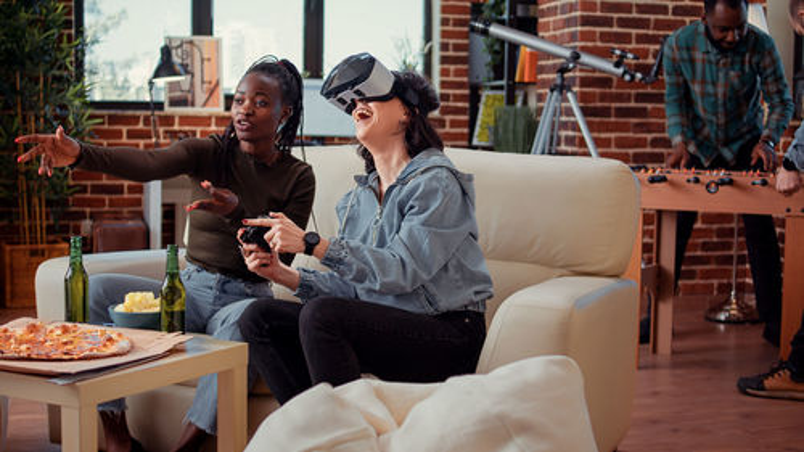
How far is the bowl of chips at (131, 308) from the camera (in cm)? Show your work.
Opposite edges: (109, 310), (159, 310)
Actual span ≈ 11.1 cm
Span in pixels = 159 − 109 = 50 px
Focal length ≈ 1050 px
Depth = focal length × actual span ÷ span in pixels = 1050 × 11.1 ÷ 50 = 233.1 cm
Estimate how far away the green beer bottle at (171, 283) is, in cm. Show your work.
Opposite edges: (173, 244), (171, 332)
Actual span ≈ 19.6 cm
Span in pixels = √((173 − 171)² + (332 − 244)²) = 88 px
Depth = focal length × actual span ÷ span in pixels = 1050 × 19.6 ÷ 88 = 233.9 cm
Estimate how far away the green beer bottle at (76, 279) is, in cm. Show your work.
Opposite edges: (76, 235), (76, 322)
Actual span ≈ 20.0 cm
Span in pixels = 322 − 235 = 87 px
Depth = focal length × actual span ÷ span in pixels = 1050 × 20.0 ÷ 87 = 241.4 cm
